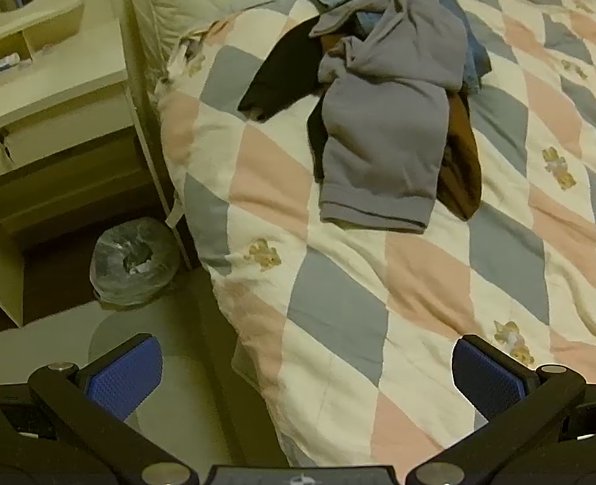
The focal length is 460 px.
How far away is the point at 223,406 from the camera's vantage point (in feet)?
3.423

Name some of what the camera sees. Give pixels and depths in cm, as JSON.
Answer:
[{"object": "grey garment", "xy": [383, 125], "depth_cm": 63.3}, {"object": "cream dressing table", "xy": [18, 106], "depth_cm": 77.8}, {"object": "lined waste bin", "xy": [135, 261], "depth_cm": 122.9}, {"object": "checked quilt", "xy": [587, 199], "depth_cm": 64.6}]

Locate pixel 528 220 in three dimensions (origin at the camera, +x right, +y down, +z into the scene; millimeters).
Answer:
(340, -31, 625)

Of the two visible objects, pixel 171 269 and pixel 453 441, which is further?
pixel 171 269

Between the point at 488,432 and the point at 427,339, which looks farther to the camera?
the point at 427,339

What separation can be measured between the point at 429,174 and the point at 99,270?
939mm

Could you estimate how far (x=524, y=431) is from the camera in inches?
2.70

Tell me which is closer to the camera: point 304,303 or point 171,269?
point 304,303

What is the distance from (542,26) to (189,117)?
2.837 feet

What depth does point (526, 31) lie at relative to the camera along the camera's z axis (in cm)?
91.6

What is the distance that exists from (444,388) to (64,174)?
1.153m

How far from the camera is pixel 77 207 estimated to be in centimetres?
129.1

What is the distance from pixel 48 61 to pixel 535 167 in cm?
103.3

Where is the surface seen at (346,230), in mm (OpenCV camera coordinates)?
(67, -16, 636)

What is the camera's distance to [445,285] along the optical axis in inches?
22.14

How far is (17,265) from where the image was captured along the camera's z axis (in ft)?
4.272

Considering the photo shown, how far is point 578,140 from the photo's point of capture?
70.7 centimetres

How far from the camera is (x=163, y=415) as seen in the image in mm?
1032
